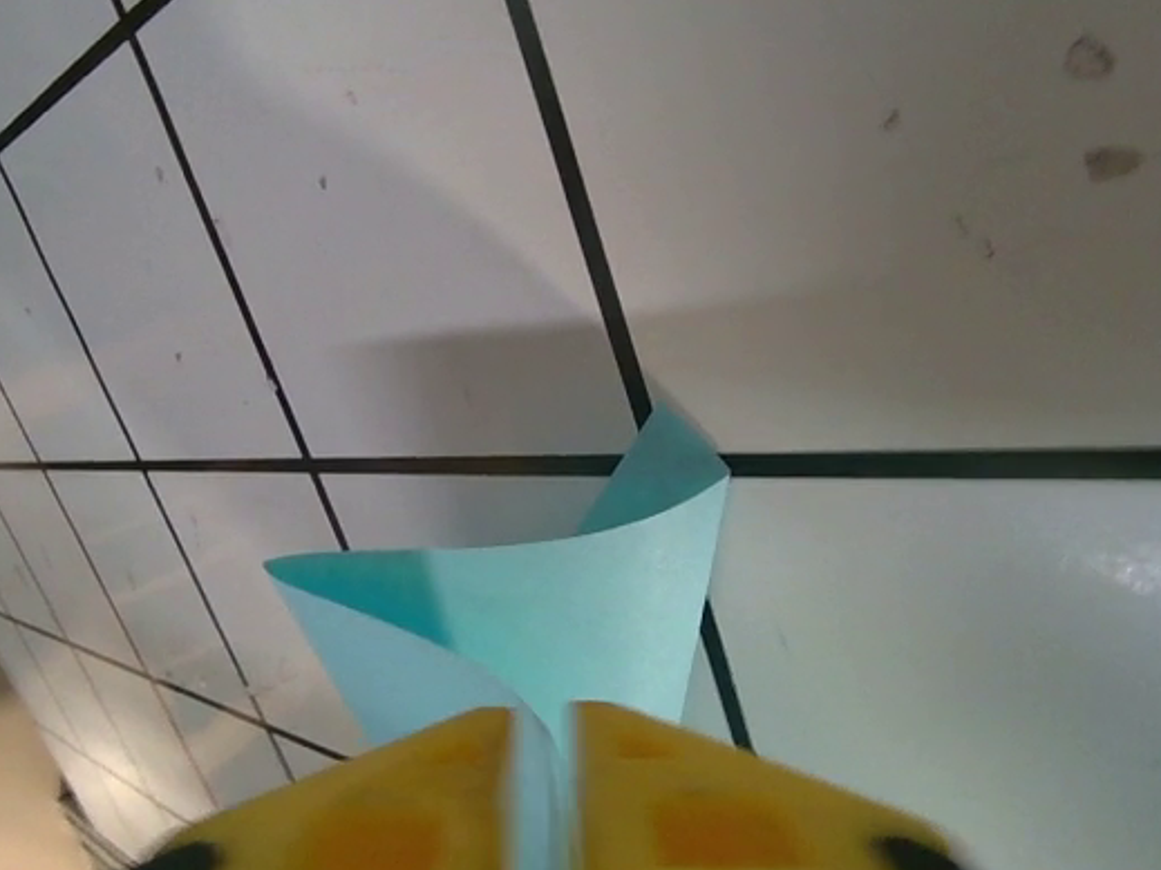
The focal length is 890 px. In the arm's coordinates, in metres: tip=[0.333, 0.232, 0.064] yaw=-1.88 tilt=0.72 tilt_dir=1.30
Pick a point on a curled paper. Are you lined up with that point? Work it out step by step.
Curled paper: pixel (546, 607)
Going straight down, the gripper lands at: (773, 534)
Error right in the picture ≈ -0.021 m
Error up in the picture ≈ -0.008 m
Picture right, in the arm's axes = (cos(yaw), sin(yaw)) = (cos(-1.88), sin(-1.88)) = (-0.304, -0.953)
Picture up, in the arm's axes = (-sin(yaw), cos(yaw)) = (0.953, -0.304)
Move = error right * picture right + error up * picture up = -0.021 * (-0.304, -0.953) + (-0.008) * (0.953, -0.304) = (-0.001, 0.022) m
New position = tip + move = (0.333, 0.232) + (-0.001, 0.022) = (0.332, 0.254) m
Length of the move = sqrt((-0.001)^2 + 0.022^2) = 0.022 m
Lined up (within 0.02 m)? 0.022 >= 0.02, so no
